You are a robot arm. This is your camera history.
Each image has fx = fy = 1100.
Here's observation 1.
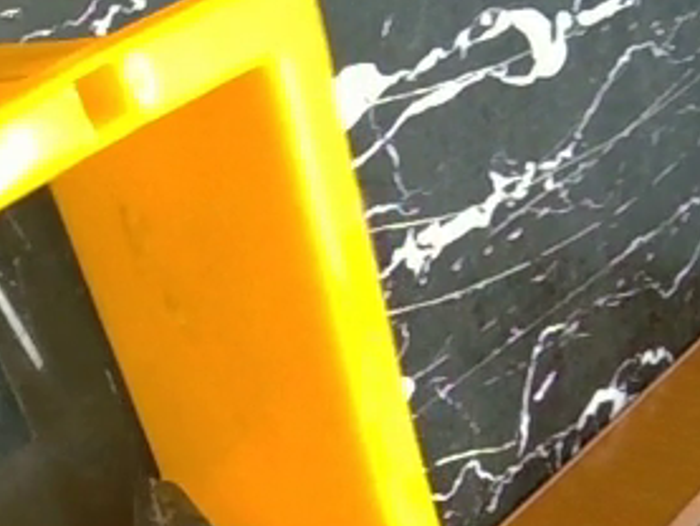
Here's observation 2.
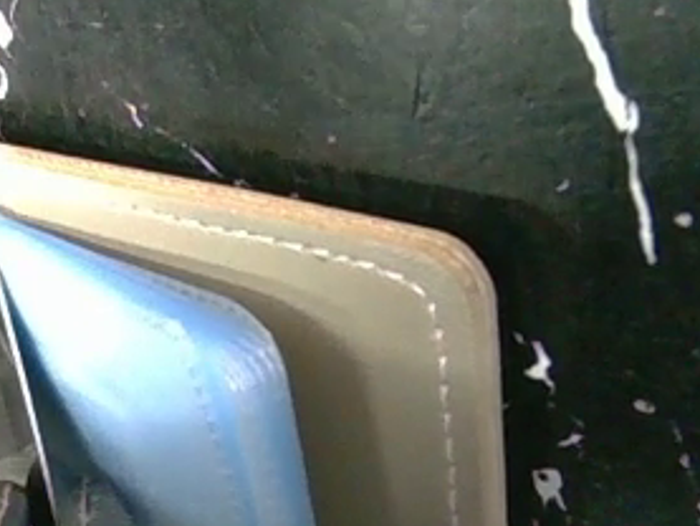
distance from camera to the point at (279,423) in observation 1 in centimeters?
17.9 cm

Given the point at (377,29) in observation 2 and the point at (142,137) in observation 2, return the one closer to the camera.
The point at (377,29) in observation 2

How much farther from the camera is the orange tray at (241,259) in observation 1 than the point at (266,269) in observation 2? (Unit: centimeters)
5.8 cm

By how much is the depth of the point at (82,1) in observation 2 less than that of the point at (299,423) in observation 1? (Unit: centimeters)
6.9 cm

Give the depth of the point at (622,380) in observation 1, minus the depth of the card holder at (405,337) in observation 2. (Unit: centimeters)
28.3 cm

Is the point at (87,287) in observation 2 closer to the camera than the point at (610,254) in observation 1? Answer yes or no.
Yes

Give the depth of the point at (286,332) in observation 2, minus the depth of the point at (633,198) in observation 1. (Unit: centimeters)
-26.2 cm

